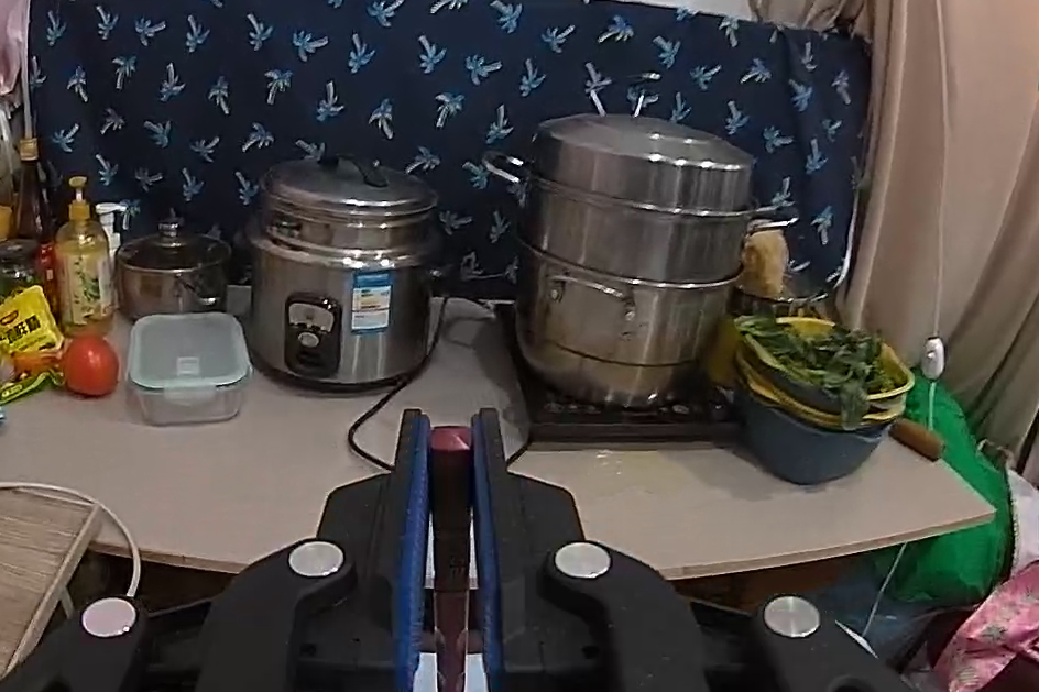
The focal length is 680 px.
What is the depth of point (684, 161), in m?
0.687
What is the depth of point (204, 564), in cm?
54.1
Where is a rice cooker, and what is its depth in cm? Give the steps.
Position in the image: (347, 244)
Edge pixels: (252, 260), (430, 286)
Size in the image = √((430 - 252)² + (286 - 260)²) = 180 px
Actual size ≈ 22.7 cm
Depth = focal length × actual size / size in the image = 680 × 22.7 / 180 = 85.8 cm
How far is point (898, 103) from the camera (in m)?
0.922
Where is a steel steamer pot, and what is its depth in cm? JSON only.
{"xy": [641, 219], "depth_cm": 70.9}
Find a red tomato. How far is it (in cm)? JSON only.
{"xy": [90, 363], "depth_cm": 74.5}
